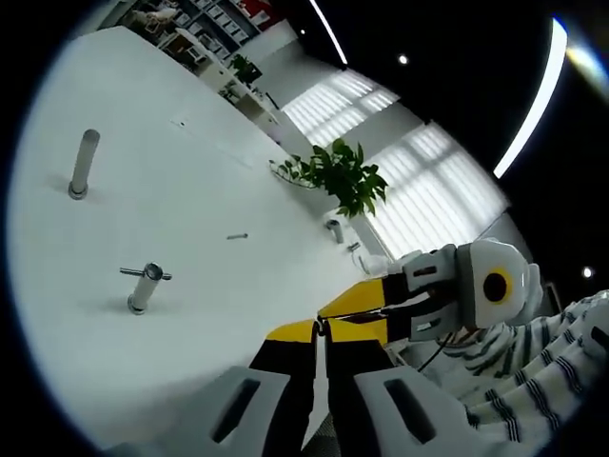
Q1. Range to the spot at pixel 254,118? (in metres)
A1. 2.787 m

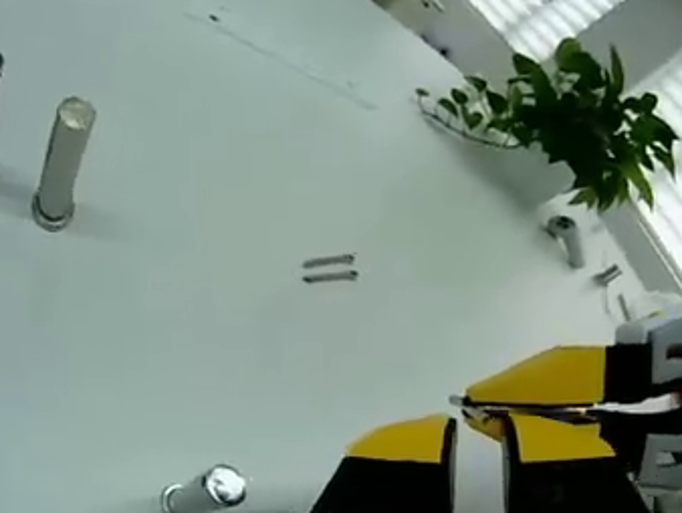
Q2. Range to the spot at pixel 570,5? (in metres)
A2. 2.522 m

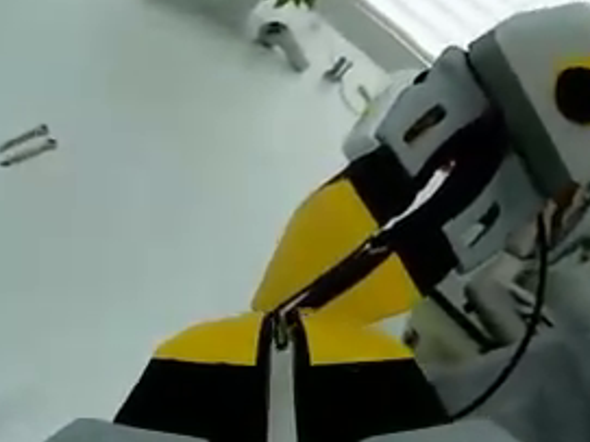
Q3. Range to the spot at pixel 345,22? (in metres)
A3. 2.267 m

